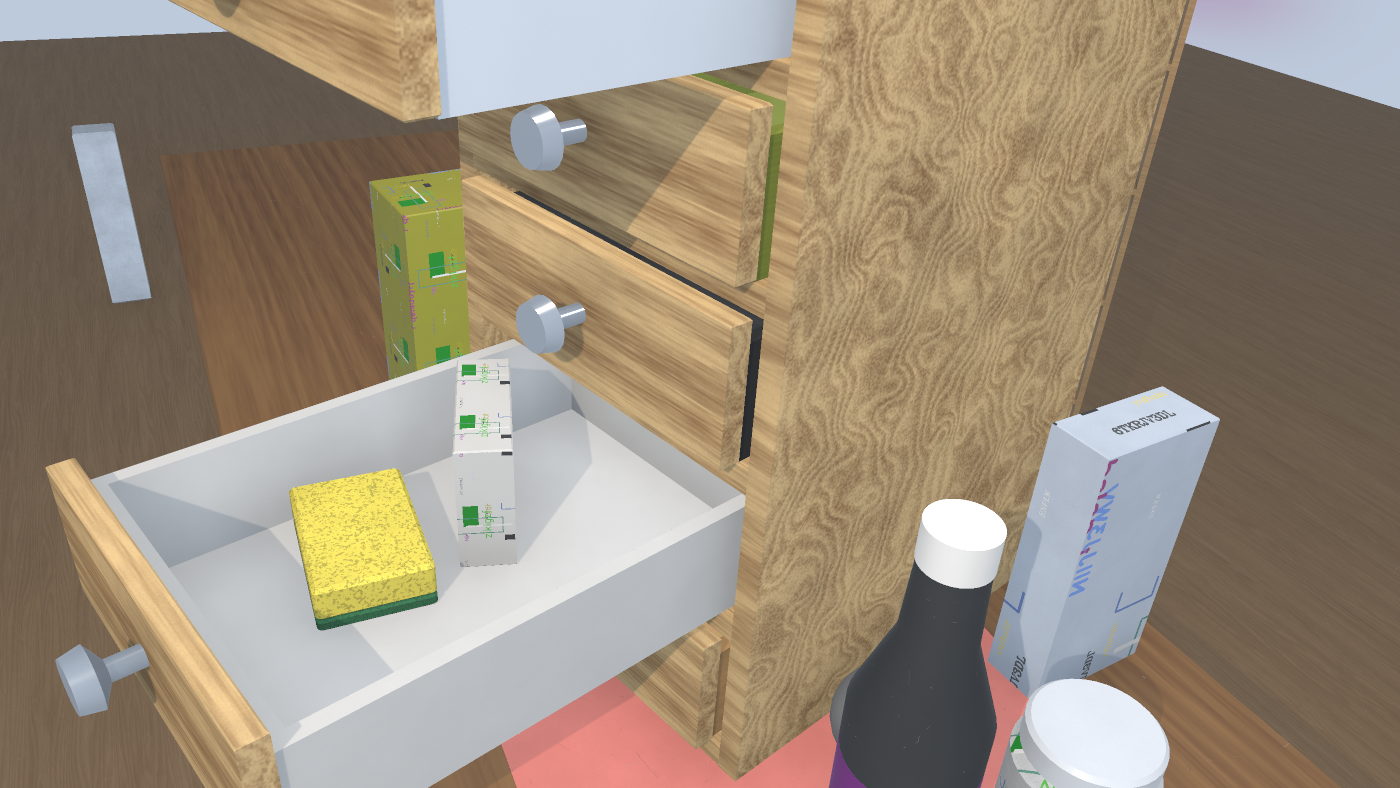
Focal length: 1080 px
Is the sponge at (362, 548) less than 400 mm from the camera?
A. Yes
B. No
B

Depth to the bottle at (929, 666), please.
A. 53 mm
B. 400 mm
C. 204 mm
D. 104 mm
B

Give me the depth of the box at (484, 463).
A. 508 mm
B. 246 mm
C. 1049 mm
A

